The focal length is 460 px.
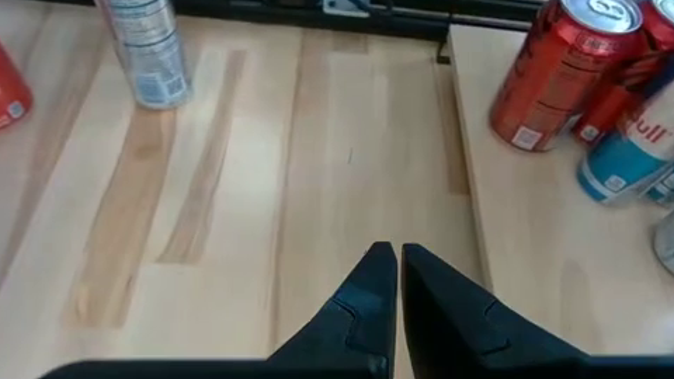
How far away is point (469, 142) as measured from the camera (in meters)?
0.371

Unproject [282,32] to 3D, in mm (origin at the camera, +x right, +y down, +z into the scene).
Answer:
(-57, -167, 491)

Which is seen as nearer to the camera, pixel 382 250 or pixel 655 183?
pixel 382 250

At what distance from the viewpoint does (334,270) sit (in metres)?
0.349

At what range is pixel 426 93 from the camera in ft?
1.503

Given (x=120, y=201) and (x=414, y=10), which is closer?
(x=120, y=201)

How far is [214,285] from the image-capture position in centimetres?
33.6

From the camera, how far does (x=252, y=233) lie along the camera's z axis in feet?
1.183

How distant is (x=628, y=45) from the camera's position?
0.912 ft

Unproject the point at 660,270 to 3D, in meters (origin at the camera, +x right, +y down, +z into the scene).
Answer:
(0.236, 0.059, 0.318)

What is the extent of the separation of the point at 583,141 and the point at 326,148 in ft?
0.718

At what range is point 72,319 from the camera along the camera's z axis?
31.6cm

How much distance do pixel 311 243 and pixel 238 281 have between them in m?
0.061

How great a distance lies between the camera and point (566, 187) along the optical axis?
0.353m

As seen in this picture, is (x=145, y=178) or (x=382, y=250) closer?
(x=382, y=250)

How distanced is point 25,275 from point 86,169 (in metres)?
0.093

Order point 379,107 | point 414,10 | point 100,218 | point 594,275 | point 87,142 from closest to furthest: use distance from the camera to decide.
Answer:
point 594,275 → point 100,218 → point 87,142 → point 379,107 → point 414,10

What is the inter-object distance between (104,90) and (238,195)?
0.170 meters

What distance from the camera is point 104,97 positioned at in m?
0.422

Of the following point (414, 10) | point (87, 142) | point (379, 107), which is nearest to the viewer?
point (87, 142)

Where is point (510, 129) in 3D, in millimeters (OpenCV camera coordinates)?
(137, -47, 352)

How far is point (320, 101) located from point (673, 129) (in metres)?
0.286

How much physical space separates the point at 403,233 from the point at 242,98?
19.8 cm
